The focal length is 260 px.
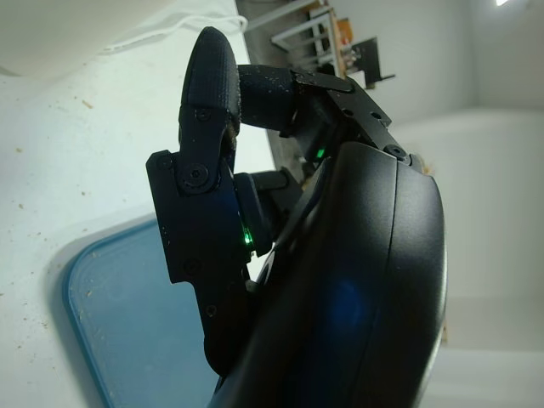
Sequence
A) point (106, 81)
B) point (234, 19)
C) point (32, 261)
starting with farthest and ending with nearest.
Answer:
1. point (234, 19)
2. point (106, 81)
3. point (32, 261)

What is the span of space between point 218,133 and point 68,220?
0.595 feet

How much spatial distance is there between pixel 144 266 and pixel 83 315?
0.201 ft

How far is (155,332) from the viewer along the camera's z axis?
0.777 feet

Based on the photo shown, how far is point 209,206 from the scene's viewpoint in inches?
2.73

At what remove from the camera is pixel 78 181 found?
0.202 metres

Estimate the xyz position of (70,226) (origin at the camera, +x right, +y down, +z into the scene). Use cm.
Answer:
(-14.6, 1.9, 19.1)

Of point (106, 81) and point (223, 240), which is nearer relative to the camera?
point (223, 240)

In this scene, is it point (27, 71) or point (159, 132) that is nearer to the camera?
point (27, 71)

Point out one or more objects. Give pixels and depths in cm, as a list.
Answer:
- tray (110, 314): 20.5 cm

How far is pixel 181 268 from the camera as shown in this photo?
6.7cm

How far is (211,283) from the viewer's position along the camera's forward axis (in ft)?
0.220

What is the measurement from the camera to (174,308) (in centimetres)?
26.2

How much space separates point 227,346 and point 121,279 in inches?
7.55

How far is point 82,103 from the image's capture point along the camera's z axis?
8.42 inches

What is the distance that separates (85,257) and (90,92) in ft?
0.468

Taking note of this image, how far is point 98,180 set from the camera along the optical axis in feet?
0.708

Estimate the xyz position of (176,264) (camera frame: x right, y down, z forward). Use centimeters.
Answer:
(-2.3, 1.7, 6.7)
